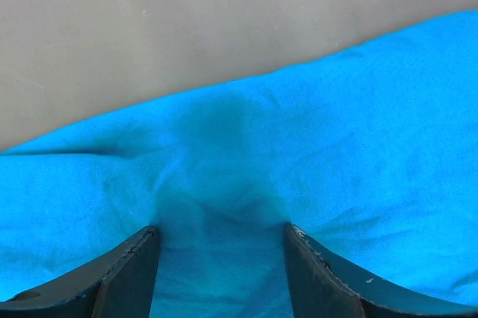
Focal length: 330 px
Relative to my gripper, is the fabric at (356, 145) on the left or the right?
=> Right
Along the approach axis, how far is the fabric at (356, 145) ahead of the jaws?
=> Approximately 2 centimetres
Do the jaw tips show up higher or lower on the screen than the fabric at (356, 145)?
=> Lower
